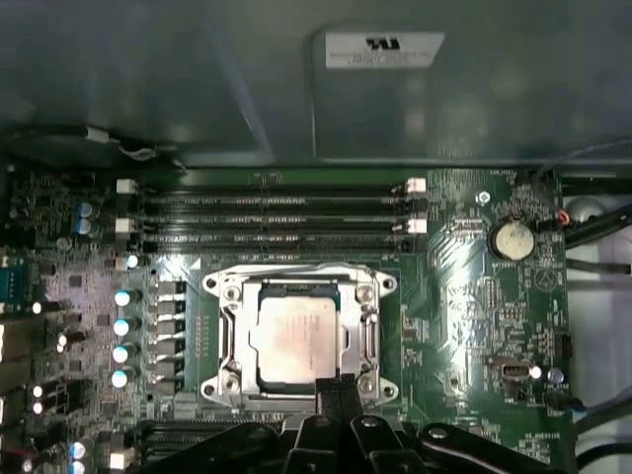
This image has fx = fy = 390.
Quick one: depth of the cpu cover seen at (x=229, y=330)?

20.3 cm.

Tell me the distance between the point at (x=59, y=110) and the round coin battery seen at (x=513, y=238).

21.5 cm.

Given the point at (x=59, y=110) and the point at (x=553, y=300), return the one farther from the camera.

The point at (x=553, y=300).

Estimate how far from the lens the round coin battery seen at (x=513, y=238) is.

20.4 cm.

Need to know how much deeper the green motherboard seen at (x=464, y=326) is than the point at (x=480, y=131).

4.3 cm.

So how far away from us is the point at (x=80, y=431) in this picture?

20.4 cm.

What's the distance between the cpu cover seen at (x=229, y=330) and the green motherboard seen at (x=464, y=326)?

12.4 cm.

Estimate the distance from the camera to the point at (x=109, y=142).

17.9 cm.

